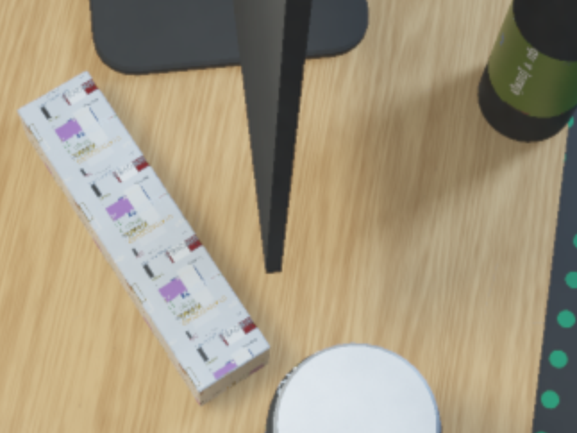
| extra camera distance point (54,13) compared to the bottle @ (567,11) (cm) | 16 |
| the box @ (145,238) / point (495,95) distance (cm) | 22 |
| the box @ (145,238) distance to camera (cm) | 78 |
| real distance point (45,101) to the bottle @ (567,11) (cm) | 30 |
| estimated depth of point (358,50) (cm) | 87 |
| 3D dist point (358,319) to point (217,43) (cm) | 19 |
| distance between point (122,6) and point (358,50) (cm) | 15 |
